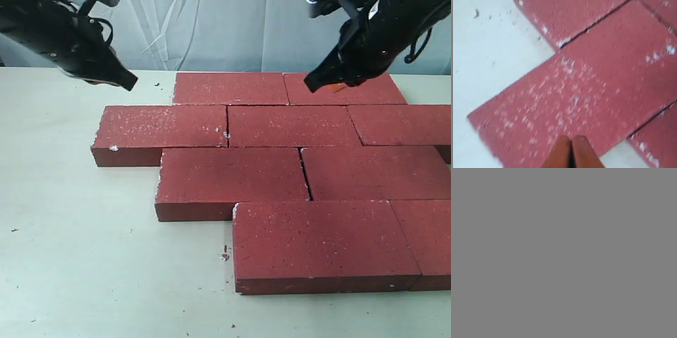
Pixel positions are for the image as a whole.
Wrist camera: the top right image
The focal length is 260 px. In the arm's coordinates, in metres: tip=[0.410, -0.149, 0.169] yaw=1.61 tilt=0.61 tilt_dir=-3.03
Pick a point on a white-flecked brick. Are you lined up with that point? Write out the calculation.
White-flecked brick: pixel (574, 100)
Spot straight below the gripper: (576, 154)
Error right in the picture ≈ -0.003 m
Error up in the picture ≈ 0.054 m
Picture right, in the arm's axes = (cos(yaw), sin(yaw)) = (cos(1.61), sin(1.61)) = (-0.039, 0.999)
Picture up, in the arm's axes = (-sin(yaw), cos(yaw)) = (-0.999, -0.039)
Move = error right × picture right + error up × picture up = -0.003 × (-0.039, 0.999) + 0.054 × (-0.999, -0.039) = (-0.054, -0.005) m
Goal = tip + move = (0.410, -0.149) + (-0.054, -0.005) = (0.356, -0.154) m
Distance to move = √((-0.054)² + (-0.005)²) = 0.054 m
Lined up (within 0.02 m)? 0.054 ≥ 0.02, so no
